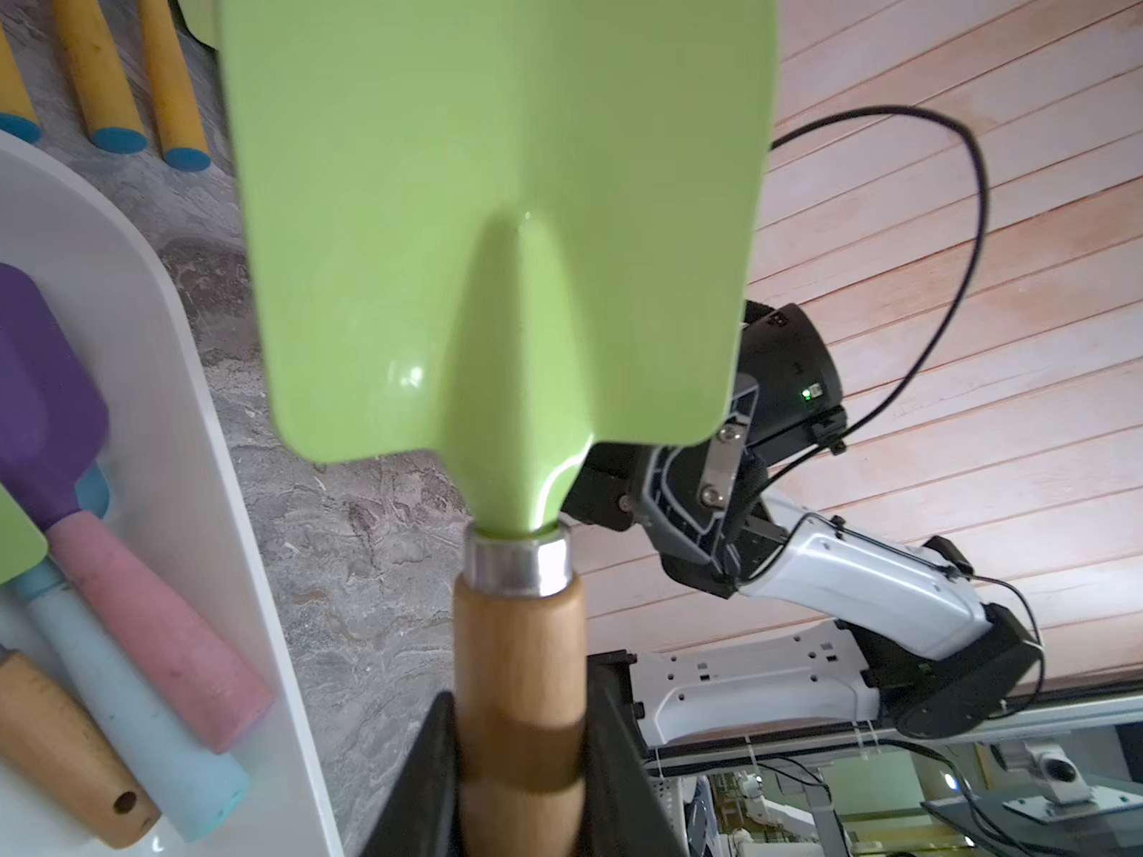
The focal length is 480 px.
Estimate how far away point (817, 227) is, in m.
0.666
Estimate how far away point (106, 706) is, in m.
0.172
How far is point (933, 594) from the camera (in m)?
0.333
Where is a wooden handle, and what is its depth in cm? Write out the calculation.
Pixel: (536, 715)
Opposite edges: (457, 717), (584, 717)
Size in pixels = 584 - 457 = 127 px
True size ≈ 1.9 cm
Depth = focal length × true size / size in pixels = 480 × 1.9 / 127 = 7.2 cm
